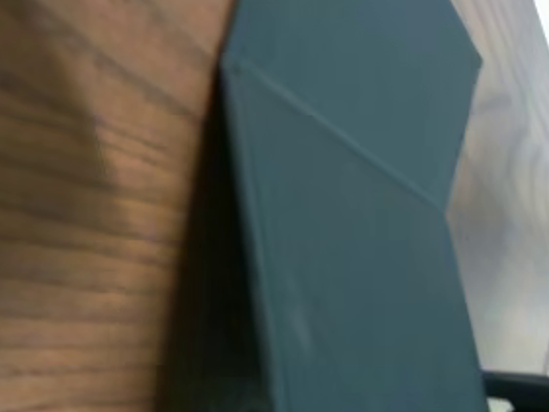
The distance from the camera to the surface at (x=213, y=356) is 16.7 centimeters.
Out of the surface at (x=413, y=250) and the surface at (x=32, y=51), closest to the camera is the surface at (x=32, y=51).
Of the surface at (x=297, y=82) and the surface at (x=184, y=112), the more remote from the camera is the surface at (x=297, y=82).
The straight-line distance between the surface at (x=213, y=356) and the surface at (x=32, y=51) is 9.5 centimeters.
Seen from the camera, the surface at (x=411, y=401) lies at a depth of 20.7 centimeters.
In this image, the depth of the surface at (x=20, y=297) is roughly 10.9 centimeters.
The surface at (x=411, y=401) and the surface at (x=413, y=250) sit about 6.5 centimeters from each other.
